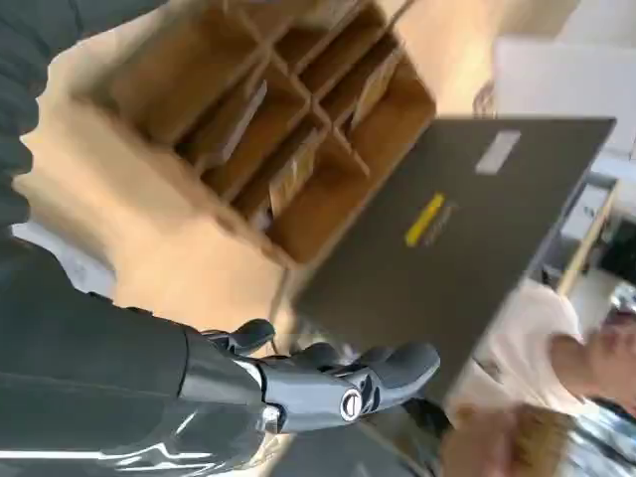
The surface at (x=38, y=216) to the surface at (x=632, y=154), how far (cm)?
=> roughly 88.1 centimeters
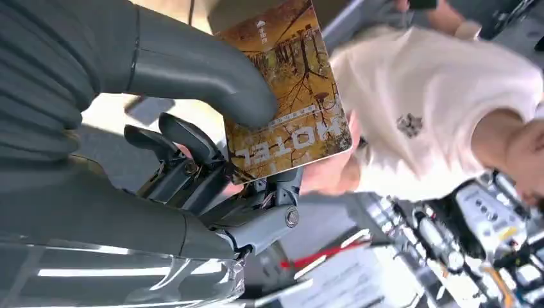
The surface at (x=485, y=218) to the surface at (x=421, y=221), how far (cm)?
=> roughly 36.8 centimeters
